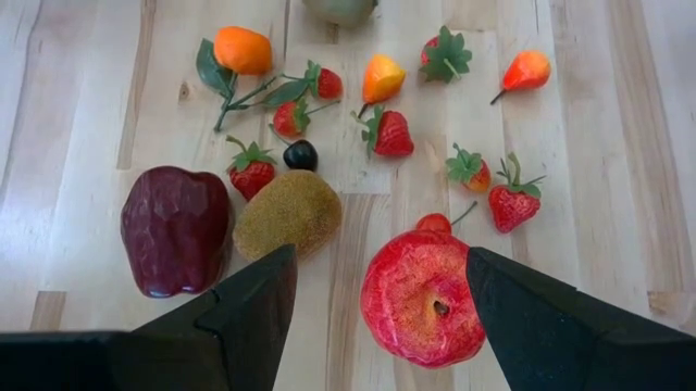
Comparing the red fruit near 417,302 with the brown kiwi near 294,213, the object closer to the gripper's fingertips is the red fruit.
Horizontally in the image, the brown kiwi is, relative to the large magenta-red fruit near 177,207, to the right.
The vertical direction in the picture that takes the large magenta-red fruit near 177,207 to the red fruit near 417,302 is down.
